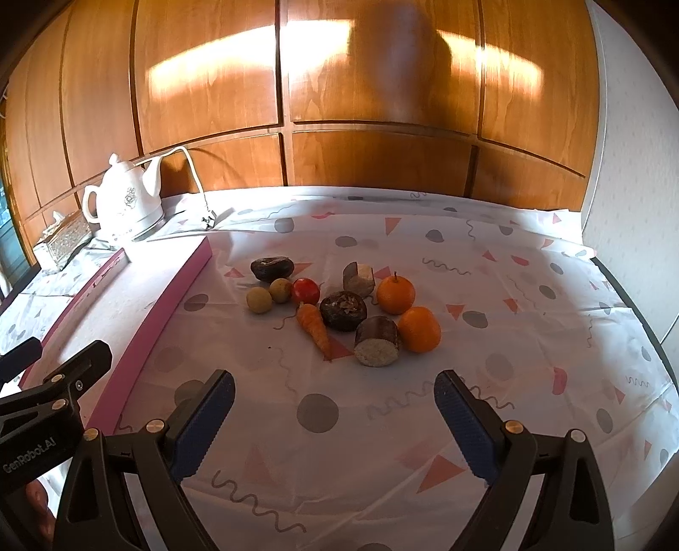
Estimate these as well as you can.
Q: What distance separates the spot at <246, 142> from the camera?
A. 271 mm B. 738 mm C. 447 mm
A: C
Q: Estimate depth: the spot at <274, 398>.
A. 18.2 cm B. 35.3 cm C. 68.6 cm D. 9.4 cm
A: A
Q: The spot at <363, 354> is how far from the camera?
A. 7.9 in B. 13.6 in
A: A
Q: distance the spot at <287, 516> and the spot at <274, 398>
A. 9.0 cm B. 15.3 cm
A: A
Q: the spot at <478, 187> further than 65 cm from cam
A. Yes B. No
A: B
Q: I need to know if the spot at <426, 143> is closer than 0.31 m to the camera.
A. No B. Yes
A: A
